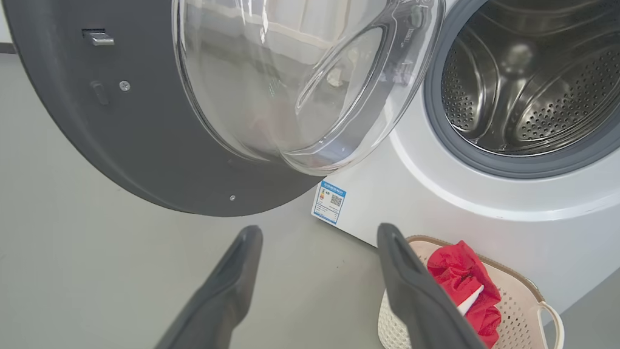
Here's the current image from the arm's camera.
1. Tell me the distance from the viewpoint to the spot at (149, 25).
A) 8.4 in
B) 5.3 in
A) 8.4 in
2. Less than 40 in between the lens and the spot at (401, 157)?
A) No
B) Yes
B) Yes
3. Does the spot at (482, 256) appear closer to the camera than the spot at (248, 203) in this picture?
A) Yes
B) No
B) No
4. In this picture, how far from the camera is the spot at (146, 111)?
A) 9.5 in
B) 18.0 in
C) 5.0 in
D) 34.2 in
A) 9.5 in
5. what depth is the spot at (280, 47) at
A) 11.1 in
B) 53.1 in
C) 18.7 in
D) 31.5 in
A) 11.1 in
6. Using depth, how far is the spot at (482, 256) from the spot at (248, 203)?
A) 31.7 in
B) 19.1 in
B) 19.1 in
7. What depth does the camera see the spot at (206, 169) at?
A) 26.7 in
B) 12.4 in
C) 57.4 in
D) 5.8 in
B) 12.4 in
